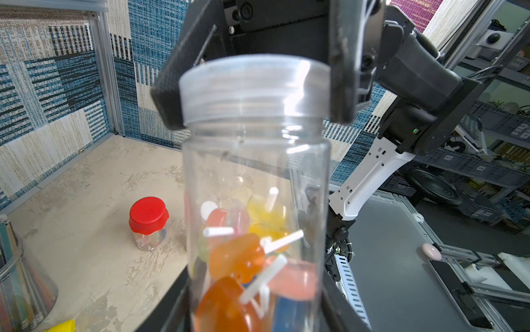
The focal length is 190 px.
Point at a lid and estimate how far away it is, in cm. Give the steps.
Pixel: (150, 215)
Edges: (140, 199), (154, 231)
Span in the image = sqrt((154 - 140)**2 + (231 - 199)**2) = 35 px
Actual span ~ 6.9 cm
Depth = focal length * actual span / span in the image = 190 * 6.9 / 35 = 37.5 cm
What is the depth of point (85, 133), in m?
0.599
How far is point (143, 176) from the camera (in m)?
0.568
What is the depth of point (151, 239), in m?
0.391
